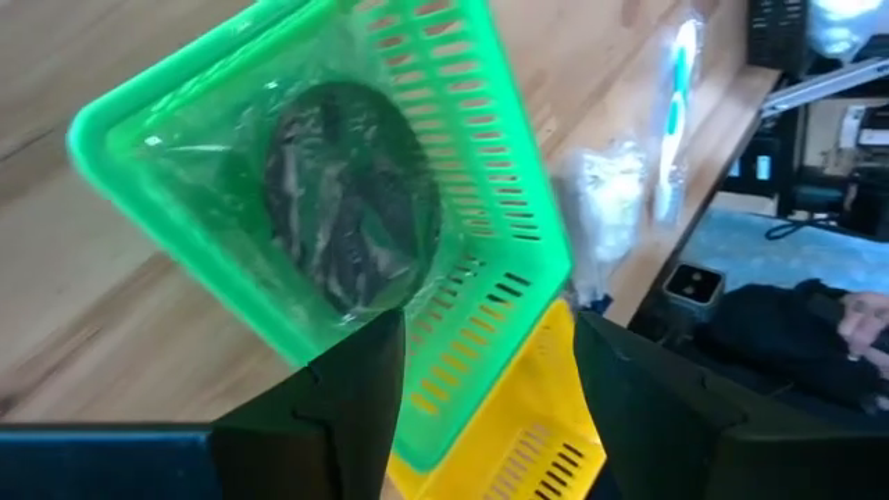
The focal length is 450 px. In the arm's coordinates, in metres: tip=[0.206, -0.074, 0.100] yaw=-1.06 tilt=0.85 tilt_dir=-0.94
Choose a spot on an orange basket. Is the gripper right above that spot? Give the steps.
Orange basket: at (525, 453)
Going straight down, the gripper lands at: (315, 271)
Offset right in the picture ≈ 0.141 m
Offset up in the picture ≈ -0.157 m
Picture right, in the arm's axes = (cos(yaw), sin(yaw)) = (cos(-1.06), sin(-1.06)) = (0.489, -0.872)
Picture up, in the arm's axes = (-sin(yaw), cos(yaw)) = (0.872, 0.489)
Move = offset right * picture right + offset up * picture up = 0.141 * (0.489, -0.872) + (-0.157) * (0.872, 0.489) = (-0.068, -0.200) m
Goal = tip + move = (0.206, -0.074) + (-0.068, -0.200) = (0.138, -0.274) m
Length of the move = sqrt((-0.068)^2 + (-0.200)^2) = 0.211 m
Lined up (within 0.02 m)? 0.211 >= 0.02, so no
